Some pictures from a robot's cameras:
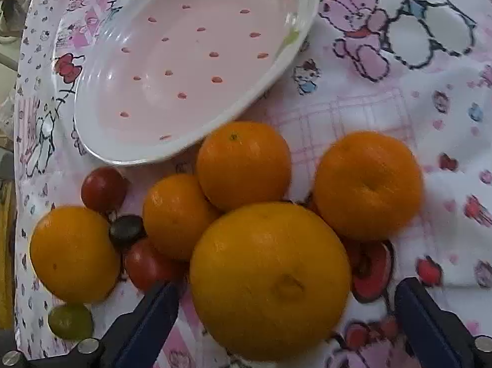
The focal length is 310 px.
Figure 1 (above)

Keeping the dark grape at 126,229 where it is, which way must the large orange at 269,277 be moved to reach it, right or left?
left
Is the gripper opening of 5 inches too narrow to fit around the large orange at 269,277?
Nope.
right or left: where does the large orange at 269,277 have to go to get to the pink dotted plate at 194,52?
left
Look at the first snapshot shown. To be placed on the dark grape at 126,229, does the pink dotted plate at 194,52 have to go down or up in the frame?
down
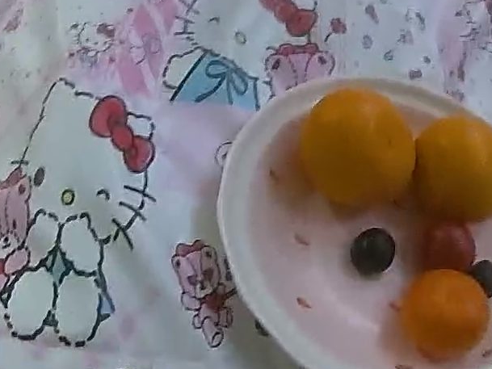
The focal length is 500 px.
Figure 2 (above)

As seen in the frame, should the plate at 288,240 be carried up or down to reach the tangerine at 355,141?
up
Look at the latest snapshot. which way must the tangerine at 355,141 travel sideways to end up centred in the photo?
left
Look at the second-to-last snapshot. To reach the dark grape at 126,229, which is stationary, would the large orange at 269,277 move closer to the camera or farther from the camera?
farther
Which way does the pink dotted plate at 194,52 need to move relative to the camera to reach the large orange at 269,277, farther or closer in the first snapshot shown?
closer
